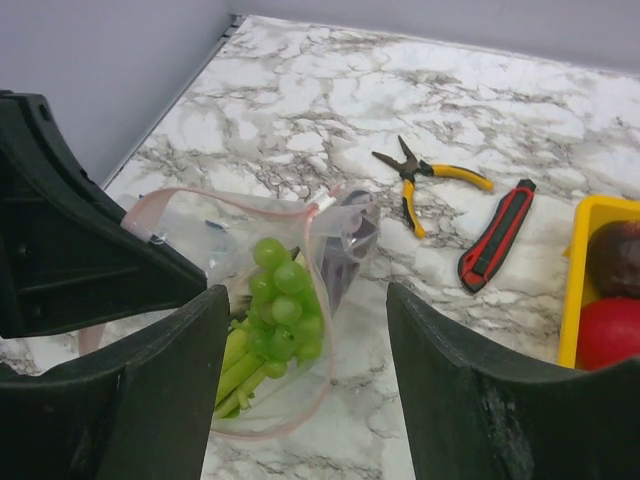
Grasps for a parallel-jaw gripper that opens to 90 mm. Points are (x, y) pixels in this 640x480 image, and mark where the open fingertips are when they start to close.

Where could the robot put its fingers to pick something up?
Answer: [[479, 224], [522, 247]]

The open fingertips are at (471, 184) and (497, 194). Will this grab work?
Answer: No

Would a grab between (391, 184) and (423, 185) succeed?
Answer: Yes

